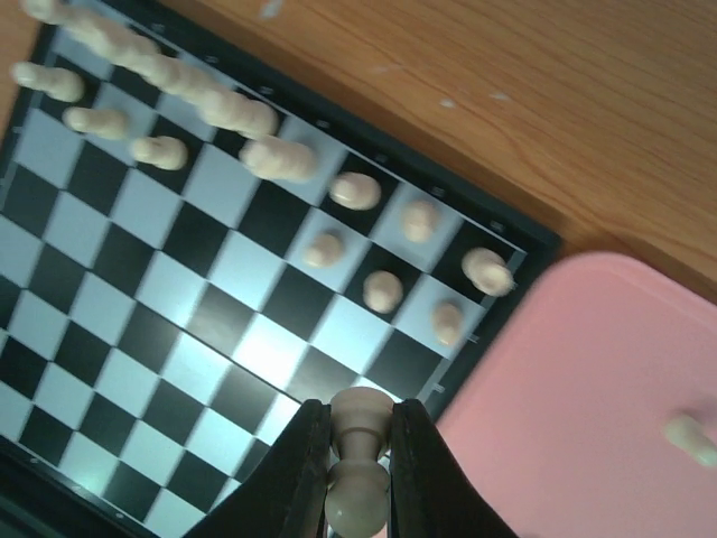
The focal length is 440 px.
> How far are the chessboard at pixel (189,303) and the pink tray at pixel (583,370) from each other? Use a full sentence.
Measured in 3D, the distance from the chessboard at pixel (189,303) to the pink tray at pixel (583,370) is 207 millimetres.
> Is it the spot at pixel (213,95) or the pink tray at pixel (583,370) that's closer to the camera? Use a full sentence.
Checking the spot at pixel (213,95) against the pink tray at pixel (583,370), the one with less depth is the spot at pixel (213,95).
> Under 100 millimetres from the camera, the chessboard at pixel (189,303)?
No.
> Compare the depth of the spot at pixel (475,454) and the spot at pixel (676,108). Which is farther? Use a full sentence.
Given the spot at pixel (475,454) and the spot at pixel (676,108), the farther one from the lens is the spot at pixel (475,454).
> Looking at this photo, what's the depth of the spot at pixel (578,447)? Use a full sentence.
The spot at pixel (578,447) is at a depth of 229 millimetres.
